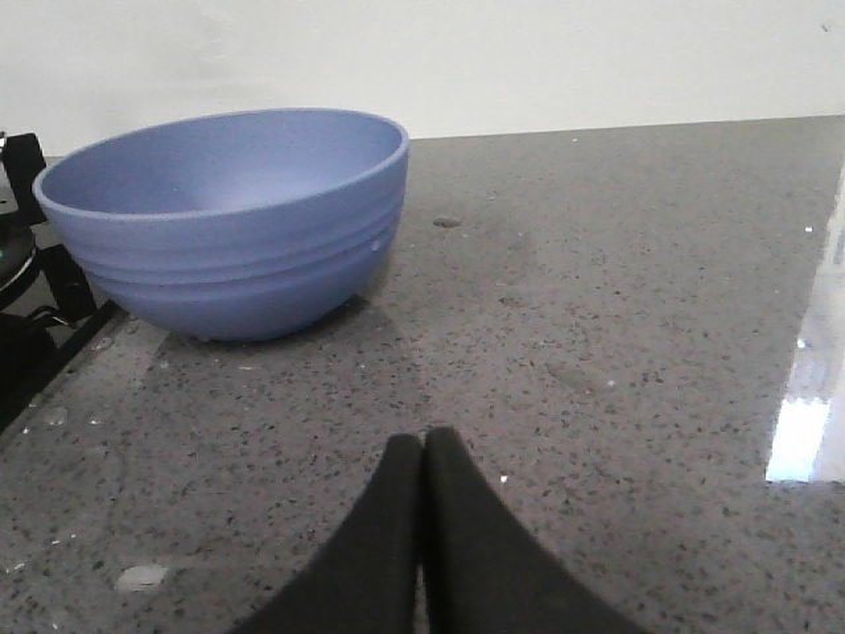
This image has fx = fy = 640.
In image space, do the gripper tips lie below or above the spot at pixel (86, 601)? above
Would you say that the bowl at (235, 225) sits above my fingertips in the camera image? yes
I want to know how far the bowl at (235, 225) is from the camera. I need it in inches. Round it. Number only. 8
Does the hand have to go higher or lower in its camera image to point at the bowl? up
